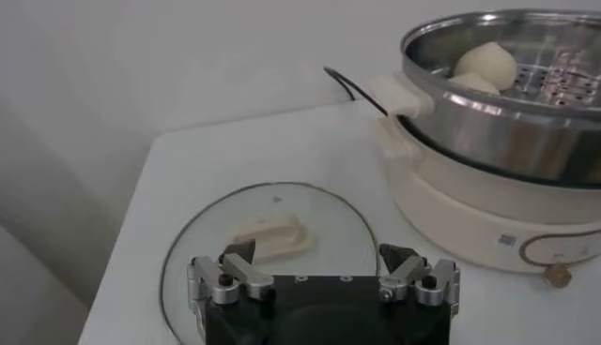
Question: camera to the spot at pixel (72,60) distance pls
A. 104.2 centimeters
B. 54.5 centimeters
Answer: B

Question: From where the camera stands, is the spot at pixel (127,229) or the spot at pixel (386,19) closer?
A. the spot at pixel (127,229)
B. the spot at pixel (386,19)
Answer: A

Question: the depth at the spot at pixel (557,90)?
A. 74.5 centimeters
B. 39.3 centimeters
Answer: B

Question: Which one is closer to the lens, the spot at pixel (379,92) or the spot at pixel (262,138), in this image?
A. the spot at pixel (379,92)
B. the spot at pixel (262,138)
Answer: A

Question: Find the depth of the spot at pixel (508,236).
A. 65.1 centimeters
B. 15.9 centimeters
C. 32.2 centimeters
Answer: C

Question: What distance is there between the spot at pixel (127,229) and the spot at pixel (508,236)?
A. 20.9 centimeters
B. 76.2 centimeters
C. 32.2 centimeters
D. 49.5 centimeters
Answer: D

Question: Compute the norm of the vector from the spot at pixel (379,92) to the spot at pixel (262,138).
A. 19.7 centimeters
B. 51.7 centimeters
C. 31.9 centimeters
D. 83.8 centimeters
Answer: C

